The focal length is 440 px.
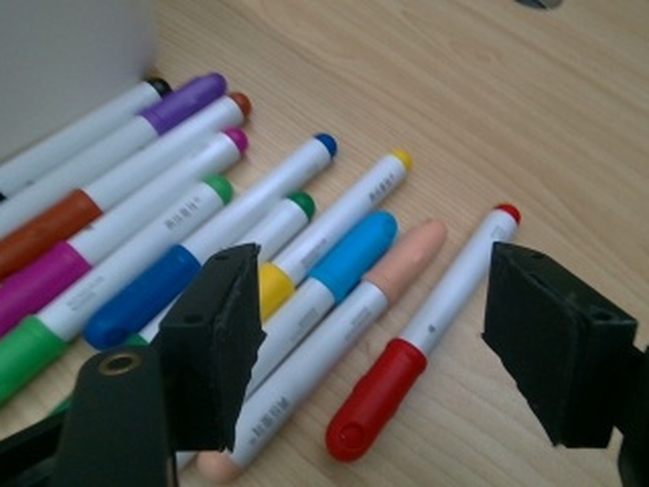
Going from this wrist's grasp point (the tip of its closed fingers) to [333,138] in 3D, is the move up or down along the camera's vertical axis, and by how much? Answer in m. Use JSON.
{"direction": "up", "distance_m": 0.057}

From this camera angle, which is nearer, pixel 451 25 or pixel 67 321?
pixel 67 321

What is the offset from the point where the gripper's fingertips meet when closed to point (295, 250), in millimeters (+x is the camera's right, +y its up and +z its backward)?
(-24, 4, -69)

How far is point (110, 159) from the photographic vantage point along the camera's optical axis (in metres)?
0.194

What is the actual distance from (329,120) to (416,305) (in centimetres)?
11.0

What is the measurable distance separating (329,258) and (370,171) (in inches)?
1.99

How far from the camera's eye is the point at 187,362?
2.73 inches

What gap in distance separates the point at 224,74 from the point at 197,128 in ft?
0.180

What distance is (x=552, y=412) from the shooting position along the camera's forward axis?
0.247ft

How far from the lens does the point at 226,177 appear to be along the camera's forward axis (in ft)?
0.696

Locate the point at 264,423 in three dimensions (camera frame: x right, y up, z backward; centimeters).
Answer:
(-2.0, -6.1, -15.0)

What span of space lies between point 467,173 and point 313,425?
14.6 cm

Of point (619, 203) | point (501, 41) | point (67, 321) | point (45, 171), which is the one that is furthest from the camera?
point (501, 41)

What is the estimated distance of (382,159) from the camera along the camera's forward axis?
0.696ft

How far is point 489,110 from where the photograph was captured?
0.253 metres

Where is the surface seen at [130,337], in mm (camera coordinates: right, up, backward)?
(-70, -34, -160)

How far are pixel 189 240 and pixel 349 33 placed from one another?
174 mm

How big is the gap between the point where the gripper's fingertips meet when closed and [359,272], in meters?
0.071

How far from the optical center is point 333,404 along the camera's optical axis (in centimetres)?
16.9

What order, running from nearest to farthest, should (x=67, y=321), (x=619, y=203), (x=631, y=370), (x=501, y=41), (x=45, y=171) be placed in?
1. (x=631, y=370)
2. (x=67, y=321)
3. (x=45, y=171)
4. (x=619, y=203)
5. (x=501, y=41)

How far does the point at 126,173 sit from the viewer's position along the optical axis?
0.625 feet

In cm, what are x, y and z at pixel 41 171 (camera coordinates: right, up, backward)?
(-11.9, 3.0, -18.8)

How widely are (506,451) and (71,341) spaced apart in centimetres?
17.1

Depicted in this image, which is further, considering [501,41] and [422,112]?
[501,41]

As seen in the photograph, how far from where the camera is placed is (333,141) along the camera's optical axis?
0.215 meters

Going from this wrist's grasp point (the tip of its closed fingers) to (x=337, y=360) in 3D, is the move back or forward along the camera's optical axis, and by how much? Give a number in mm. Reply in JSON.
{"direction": "forward", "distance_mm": 57}
